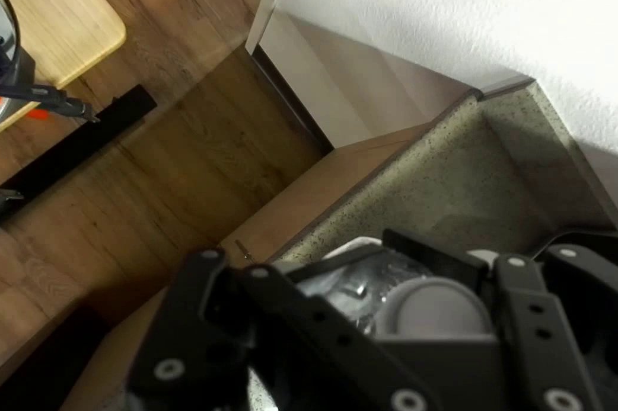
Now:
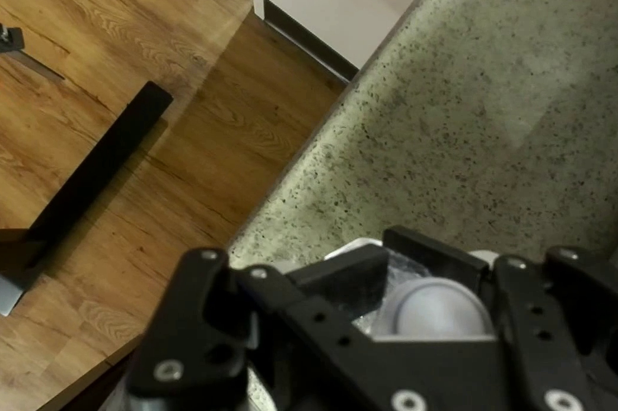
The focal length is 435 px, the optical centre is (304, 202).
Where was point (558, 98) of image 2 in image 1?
hidden
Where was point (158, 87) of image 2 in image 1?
[145, 91]
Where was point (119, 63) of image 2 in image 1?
[113, 56]
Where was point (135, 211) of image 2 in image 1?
[97, 190]
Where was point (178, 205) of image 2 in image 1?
[137, 194]
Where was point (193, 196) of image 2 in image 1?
[152, 189]
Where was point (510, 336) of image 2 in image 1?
on the gripper
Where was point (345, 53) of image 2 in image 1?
[310, 111]
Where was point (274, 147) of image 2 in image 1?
[232, 165]
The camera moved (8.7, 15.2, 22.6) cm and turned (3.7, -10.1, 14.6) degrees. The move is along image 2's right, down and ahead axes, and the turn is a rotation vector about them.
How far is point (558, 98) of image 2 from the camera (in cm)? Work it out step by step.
Same point in image 1: hidden, so can't triangulate
Depth ≈ 35.8 cm
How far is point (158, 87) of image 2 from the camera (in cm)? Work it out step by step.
Same point in image 1: (145, 91)
Lens distortion: small
Corrected for the turn = (145, 91) rotated by (-3.7, 10.1, -14.6) degrees = (210, 156)
Disparity in y = 156 - 87 = 69 px
Pixels from centre = 156 - 202 = -46 px
Depth = (focal length * move down - pixels from centre * move ahead) / disparity = (435 * 15.2 - (-46) * 22.6) / 69 = (6612 - (-1039.6)) / 69 = 7651.6 / 69 = 110.9 cm
